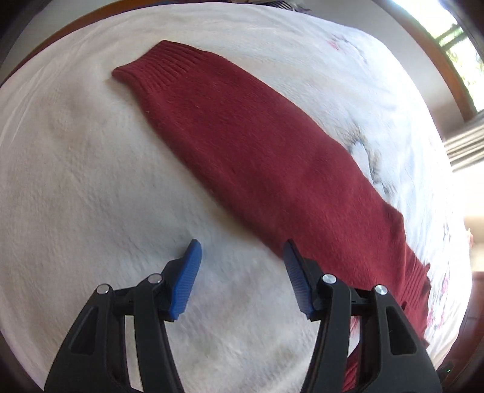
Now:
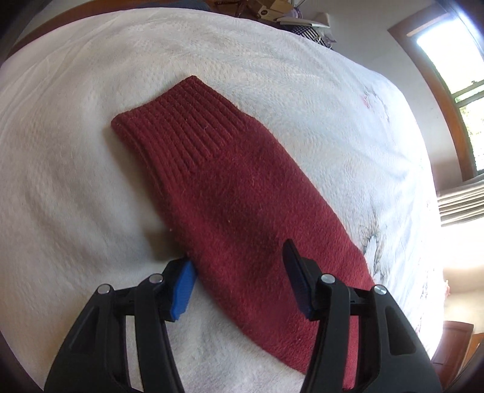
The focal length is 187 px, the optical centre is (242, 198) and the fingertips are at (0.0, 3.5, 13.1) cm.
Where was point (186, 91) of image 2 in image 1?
[159, 48]
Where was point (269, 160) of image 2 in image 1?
[225, 72]
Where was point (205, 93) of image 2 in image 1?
[173, 46]
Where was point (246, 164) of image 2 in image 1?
[208, 76]
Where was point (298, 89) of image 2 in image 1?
[253, 36]
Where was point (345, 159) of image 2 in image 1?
[306, 76]
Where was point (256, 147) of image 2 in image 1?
[212, 65]
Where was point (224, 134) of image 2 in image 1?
[188, 63]
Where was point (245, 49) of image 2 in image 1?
[204, 20]
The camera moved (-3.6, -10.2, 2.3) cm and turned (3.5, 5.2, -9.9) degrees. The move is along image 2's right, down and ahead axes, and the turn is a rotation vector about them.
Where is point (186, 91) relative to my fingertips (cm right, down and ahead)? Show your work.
Match in image 1: (159, 48)
Lens distortion: too large to triangulate
Depth by eye ~ 13.7 cm
Right of the camera ~ -4.9 cm
Down from the camera ~ -9.3 cm
From the fingertips = (right, down, depth) - fingertips = (-4.9, -9.3, 13.7) - (0.0, 3.5, 13.1) = (-4.9, -12.8, 0.6) cm
Would the fingertips close on that exact spot? no
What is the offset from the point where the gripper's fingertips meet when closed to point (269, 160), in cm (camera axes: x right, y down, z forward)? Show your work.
Match in image 1: (225, 72)
Lens distortion: too large to triangulate
Depth by eye ~ 14.4 cm
Right of the camera = (x - centre x) * depth / focal length = (269 - 242) * 14.4 / 187 = 2.1 cm
Down from the camera = (y - centre y) * depth / focal length = (160 - 198) * 14.4 / 187 = -2.9 cm
From the fingertips = (right, down, depth) - fingertips = (2.1, -2.9, 14.4) - (0.0, 3.5, 13.1) = (2.1, -6.4, 1.3) cm
Would the fingertips close on that exact spot? no
